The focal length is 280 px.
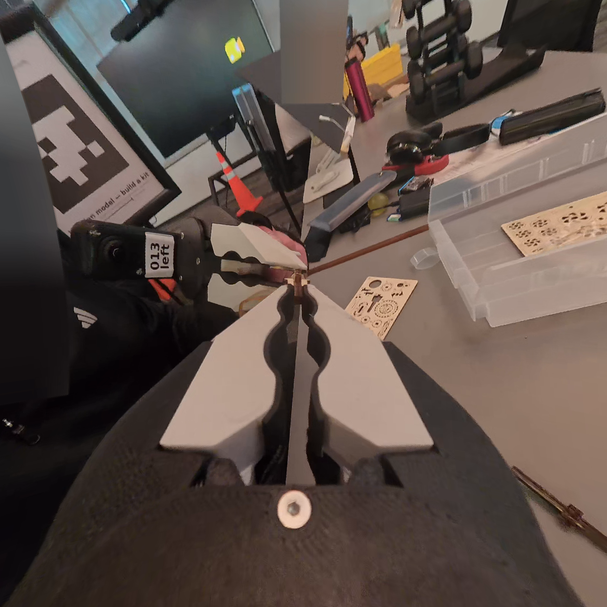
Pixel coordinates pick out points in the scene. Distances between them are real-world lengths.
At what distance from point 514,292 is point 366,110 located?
122.9cm

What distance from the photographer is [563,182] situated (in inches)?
16.96

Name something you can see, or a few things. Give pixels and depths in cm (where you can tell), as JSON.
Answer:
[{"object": "clear plastic box", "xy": [489, 288]}, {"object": "punched wooden sheet", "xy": [380, 306], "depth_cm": 44.0}]

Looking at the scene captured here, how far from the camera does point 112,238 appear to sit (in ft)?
0.713

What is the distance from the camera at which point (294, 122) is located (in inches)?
78.37

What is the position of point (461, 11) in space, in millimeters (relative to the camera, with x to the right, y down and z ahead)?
(404, -746, 766)

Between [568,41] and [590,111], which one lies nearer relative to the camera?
[590,111]

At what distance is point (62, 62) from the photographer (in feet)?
1.523

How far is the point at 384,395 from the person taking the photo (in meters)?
0.075

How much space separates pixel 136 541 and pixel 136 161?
0.670m

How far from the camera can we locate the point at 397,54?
53.61 inches

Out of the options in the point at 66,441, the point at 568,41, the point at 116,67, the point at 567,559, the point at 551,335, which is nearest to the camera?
the point at 567,559

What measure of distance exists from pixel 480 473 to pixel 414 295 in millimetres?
394

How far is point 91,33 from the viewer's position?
12.401 feet

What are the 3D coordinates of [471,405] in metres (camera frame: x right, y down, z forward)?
(0.171, 0.105, 0.286)

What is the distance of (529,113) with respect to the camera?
576 mm

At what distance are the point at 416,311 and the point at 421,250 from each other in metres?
0.114

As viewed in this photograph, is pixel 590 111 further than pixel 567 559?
Yes
